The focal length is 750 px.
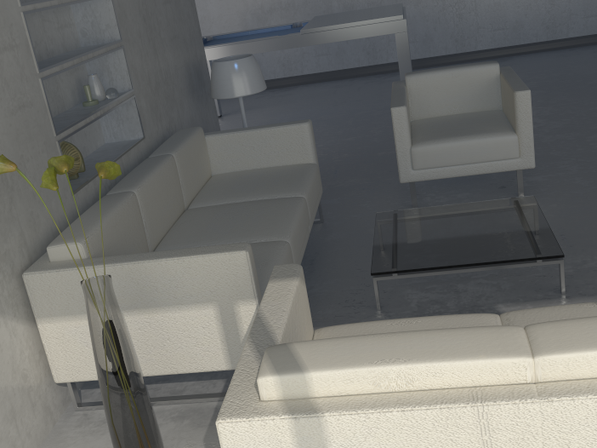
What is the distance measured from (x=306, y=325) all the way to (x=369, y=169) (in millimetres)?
3057

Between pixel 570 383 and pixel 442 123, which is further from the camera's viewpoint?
pixel 442 123

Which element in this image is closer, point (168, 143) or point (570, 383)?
point (570, 383)

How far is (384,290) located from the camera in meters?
3.37

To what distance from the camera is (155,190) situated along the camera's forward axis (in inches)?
131

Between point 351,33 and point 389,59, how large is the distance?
8.14ft

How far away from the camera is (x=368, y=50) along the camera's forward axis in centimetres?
862

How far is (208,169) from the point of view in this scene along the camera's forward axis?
4205 millimetres

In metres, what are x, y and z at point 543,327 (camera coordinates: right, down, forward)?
(0.52, 0.22, 1.58)

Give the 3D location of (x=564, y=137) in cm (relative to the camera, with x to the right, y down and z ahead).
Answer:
(182, -59, 513)

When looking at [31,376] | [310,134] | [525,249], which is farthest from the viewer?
[310,134]

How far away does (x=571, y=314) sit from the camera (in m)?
2.16

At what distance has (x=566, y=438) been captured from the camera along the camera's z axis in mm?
1478

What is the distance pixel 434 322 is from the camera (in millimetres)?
2242

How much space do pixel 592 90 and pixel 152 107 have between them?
3.95 metres

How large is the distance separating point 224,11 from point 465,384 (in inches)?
305

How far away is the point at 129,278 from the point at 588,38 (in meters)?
7.21

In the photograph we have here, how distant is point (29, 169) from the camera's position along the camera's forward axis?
9.10ft

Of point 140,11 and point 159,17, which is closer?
point 140,11

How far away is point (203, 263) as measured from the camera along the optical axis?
249 centimetres

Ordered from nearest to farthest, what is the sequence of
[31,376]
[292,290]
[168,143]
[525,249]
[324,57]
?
[292,290], [31,376], [525,249], [168,143], [324,57]

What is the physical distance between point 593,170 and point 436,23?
446 cm

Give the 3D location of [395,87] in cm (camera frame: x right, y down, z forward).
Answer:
(60, -84, 464)
